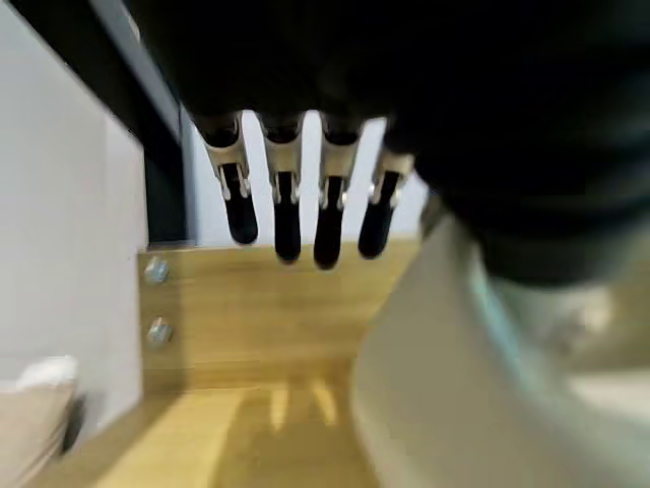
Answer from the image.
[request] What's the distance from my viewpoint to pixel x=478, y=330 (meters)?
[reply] Approximately 0.070 m
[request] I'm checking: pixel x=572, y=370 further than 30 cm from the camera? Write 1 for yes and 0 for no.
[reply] 0
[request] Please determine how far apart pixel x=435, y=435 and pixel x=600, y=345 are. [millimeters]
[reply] Approximately 98 mm
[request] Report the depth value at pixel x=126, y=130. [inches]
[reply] Approximately 4.8 in
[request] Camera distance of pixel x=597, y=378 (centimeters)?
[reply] Approximately 12.4 cm
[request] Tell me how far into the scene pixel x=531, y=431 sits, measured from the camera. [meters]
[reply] Approximately 0.064 m
